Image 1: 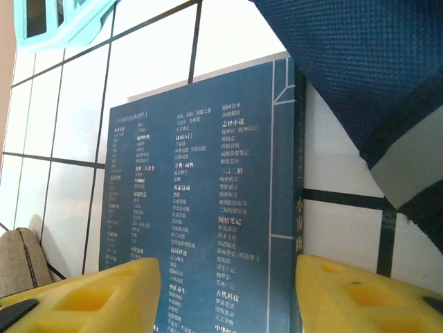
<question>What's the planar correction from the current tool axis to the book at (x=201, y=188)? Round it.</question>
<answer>left: 1 cm; up: 1 cm</answer>
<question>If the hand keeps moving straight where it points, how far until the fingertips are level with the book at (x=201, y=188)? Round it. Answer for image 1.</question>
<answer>approx. 4 cm</answer>
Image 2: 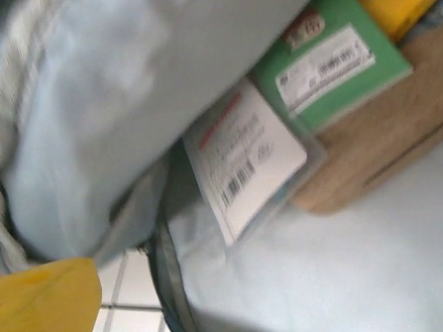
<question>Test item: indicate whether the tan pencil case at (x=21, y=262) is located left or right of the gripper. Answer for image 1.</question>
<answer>left</answer>
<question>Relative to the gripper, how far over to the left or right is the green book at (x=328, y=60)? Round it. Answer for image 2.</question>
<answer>right: 3 cm</answer>
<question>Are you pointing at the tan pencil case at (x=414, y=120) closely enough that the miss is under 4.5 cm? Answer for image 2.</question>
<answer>no</answer>
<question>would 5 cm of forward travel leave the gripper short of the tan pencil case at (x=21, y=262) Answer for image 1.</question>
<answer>yes</answer>
